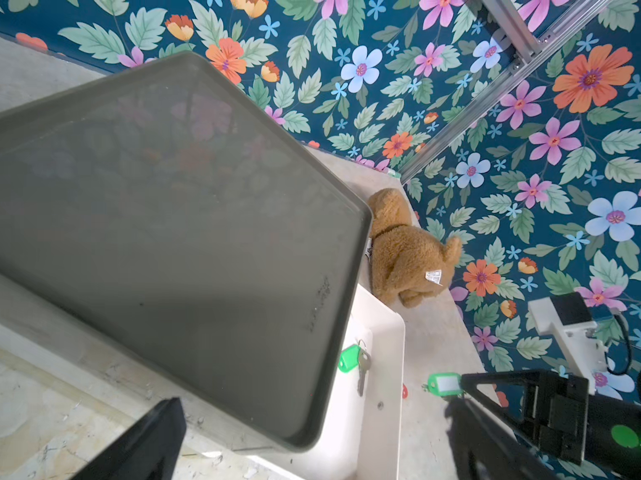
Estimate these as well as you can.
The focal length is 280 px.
How much lateral travel brings the tool tip in line with the brown teddy bear (cm)? Answer: right 16.2 centimeters
Should the end effector go left or right so it's aligned with the silvery metal key? Answer: right
How far should the end effector advance along its axis to be level with the brown teddy bear (cm)? Answer: 36.9 centimeters
What is the projected distance from the fingertips to the silvery metal key along the approach direction (cm)? Answer: 27.8 centimeters
